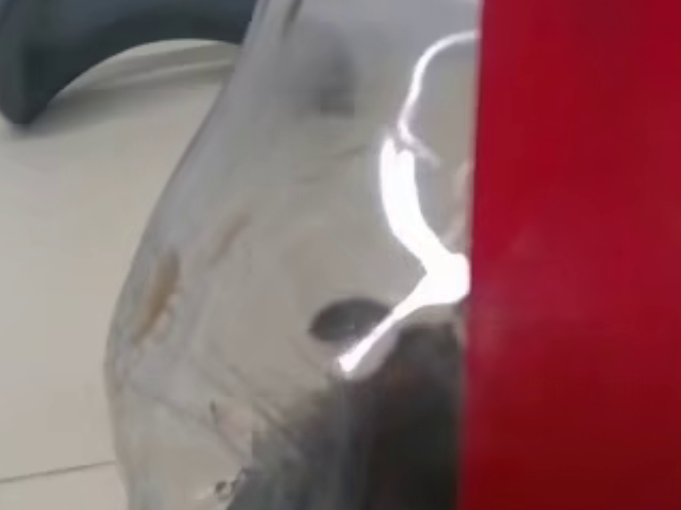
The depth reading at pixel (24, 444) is 23.3 cm.
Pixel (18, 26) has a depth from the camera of 40.7 cm.
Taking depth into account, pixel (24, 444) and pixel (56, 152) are 21.5 cm apart.
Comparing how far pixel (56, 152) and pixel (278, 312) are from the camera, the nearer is pixel (278, 312).
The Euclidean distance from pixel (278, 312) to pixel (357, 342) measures 1.7 cm.
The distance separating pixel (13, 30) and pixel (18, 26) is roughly 0.3 cm.
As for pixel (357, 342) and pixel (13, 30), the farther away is pixel (13, 30).
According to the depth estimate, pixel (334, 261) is 15.2 cm from the camera.
